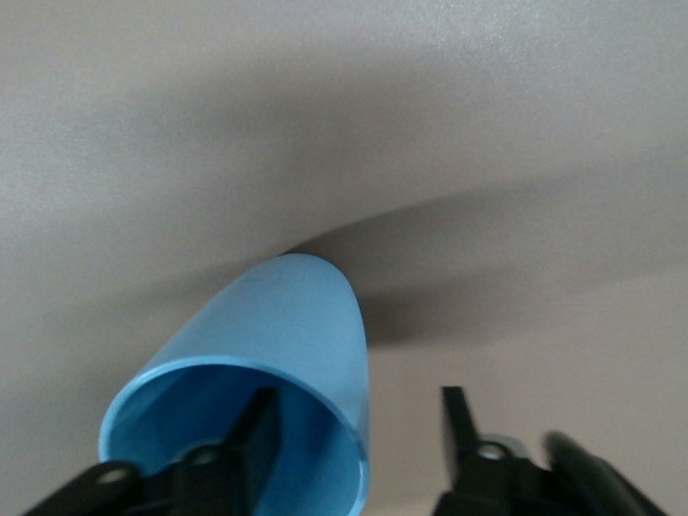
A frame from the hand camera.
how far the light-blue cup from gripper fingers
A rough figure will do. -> 41mm
